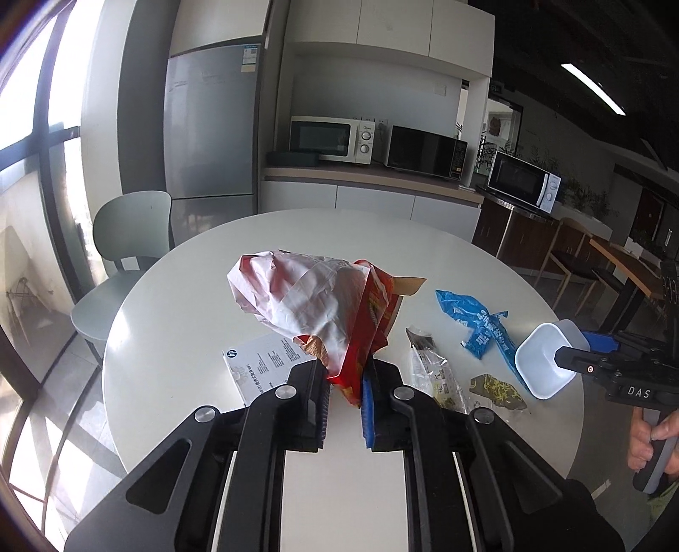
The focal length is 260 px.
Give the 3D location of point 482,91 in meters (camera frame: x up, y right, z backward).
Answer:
(1.099, 0.809, -1.058)

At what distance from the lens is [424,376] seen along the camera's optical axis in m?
0.258

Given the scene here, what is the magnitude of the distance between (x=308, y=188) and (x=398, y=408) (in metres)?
1.262

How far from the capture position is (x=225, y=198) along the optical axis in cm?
112.4

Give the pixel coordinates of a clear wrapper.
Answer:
[433,374]

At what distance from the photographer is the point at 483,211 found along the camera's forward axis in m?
1.754

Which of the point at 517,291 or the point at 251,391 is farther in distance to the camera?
the point at 517,291

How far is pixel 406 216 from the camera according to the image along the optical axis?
1.278m

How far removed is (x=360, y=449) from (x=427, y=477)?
0.180 m

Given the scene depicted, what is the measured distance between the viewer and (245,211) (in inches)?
46.39

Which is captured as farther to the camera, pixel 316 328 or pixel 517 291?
pixel 517 291

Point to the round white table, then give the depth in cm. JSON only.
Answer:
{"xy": [191, 297], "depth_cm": 33.7}

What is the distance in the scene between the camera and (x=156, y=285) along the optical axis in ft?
1.142

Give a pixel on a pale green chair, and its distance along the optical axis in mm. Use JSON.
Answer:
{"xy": [134, 225], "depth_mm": 750}

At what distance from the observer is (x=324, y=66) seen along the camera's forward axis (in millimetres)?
1250

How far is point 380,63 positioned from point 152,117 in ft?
4.543

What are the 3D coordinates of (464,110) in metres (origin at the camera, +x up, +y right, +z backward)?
(1.179, 0.842, -1.387)

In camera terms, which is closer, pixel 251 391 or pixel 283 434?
pixel 283 434

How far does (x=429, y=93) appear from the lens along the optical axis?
1343 mm

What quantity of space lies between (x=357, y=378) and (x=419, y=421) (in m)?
0.029
